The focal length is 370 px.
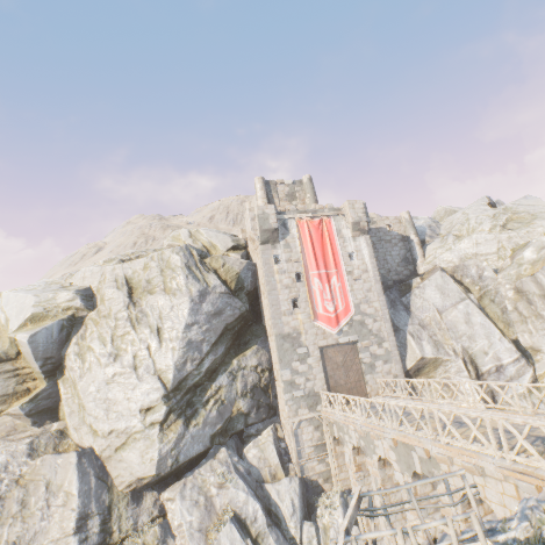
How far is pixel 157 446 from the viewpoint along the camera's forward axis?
2221cm

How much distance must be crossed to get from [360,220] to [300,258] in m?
6.06

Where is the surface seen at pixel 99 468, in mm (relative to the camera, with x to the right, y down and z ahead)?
(-9537, 10802, 22750)

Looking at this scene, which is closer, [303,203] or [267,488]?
[267,488]

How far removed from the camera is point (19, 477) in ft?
72.9

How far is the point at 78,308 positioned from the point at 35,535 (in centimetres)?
1231

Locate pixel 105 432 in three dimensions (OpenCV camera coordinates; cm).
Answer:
(-955, 912, 2333)

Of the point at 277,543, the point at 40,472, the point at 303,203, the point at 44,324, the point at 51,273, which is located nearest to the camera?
the point at 277,543

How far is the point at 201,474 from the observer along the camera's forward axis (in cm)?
2281

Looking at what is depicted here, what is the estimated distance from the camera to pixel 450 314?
94.8 feet

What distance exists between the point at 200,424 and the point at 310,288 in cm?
1116

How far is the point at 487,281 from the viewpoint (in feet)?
97.6

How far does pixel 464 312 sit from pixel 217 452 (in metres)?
20.3

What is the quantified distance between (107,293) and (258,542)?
17651 millimetres

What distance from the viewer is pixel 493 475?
11.5m

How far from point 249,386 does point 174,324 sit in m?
6.49

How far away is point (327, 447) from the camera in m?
25.0

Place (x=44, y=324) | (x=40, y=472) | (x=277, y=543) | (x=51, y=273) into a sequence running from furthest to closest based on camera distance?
(x=51, y=273)
(x=44, y=324)
(x=40, y=472)
(x=277, y=543)

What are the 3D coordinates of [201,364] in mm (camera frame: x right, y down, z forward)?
(-4356, 5656, 24480)

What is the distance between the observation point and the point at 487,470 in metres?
11.7

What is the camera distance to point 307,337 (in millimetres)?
26468

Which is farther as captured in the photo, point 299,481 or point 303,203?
point 303,203

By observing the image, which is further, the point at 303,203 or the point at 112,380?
the point at 303,203
